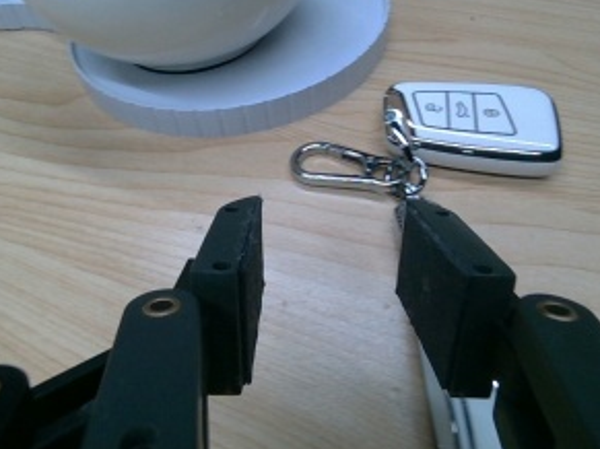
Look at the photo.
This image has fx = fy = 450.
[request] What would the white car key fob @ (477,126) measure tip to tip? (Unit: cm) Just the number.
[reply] 6.3
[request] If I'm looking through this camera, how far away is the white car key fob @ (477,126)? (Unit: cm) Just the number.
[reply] 17.0
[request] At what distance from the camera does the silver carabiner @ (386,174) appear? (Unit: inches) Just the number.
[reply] 6.8
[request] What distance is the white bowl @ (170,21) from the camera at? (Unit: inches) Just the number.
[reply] 6.3
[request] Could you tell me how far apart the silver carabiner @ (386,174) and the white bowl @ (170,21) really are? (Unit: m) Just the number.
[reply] 0.097
